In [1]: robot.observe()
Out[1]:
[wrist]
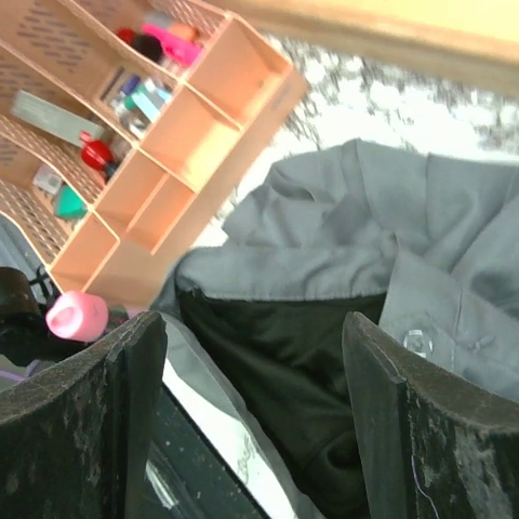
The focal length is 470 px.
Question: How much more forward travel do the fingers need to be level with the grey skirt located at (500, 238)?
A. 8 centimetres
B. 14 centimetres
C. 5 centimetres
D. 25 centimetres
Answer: B

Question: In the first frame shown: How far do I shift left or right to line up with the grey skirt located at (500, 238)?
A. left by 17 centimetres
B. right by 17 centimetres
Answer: B

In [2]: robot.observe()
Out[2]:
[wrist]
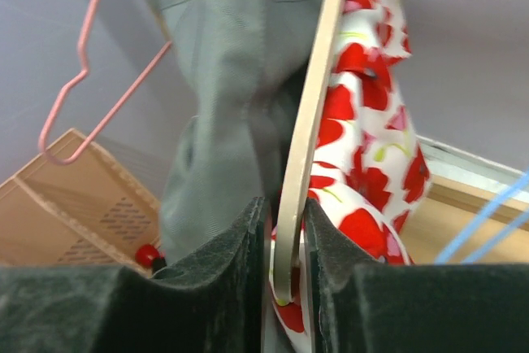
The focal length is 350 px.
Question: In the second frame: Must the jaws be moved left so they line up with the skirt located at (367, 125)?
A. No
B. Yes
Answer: A

